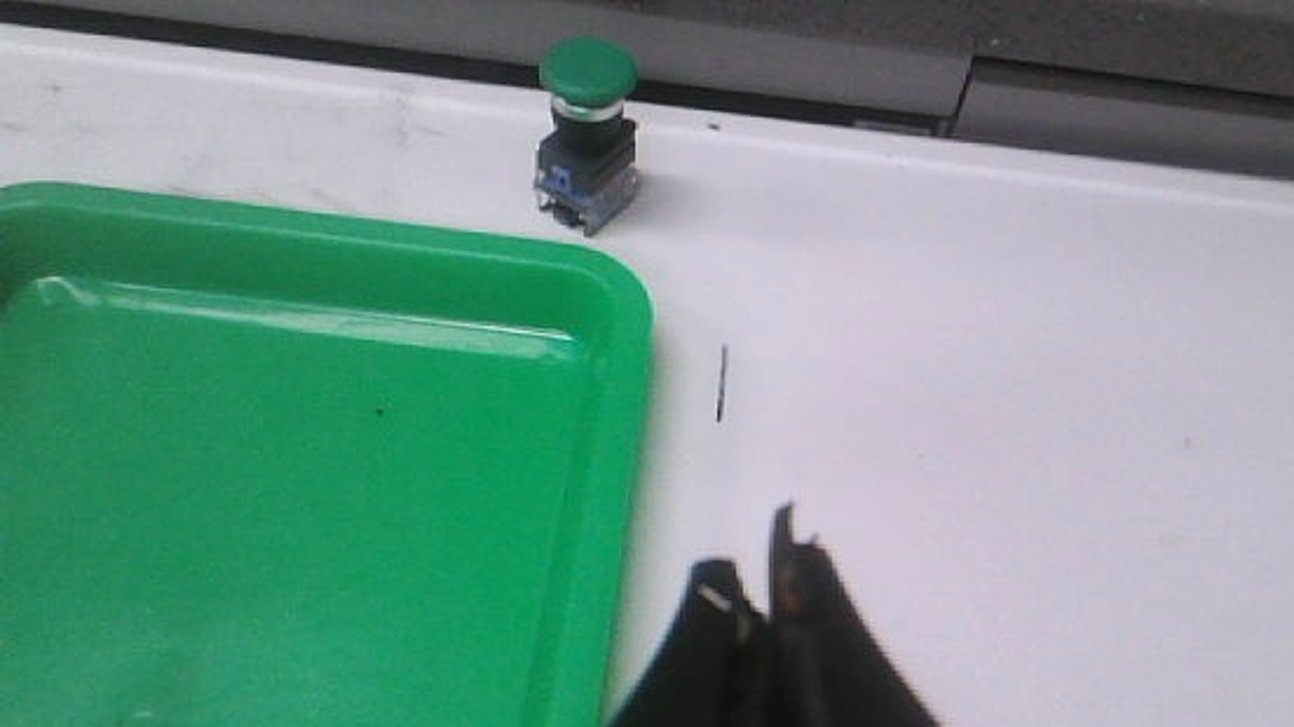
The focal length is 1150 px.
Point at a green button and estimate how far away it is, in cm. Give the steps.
Position in the image: (591, 73)
Endpoints: (540, 72), (636, 72)
Size in pixels = 636 - 540 = 96 px
True size ≈ 3.7 cm
Distance = focal length × true size / size in pixels = 1150 × 3.7 / 96 = 44.3 cm
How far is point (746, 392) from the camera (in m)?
0.451
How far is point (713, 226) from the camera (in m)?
0.508
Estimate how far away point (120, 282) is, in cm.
44.1
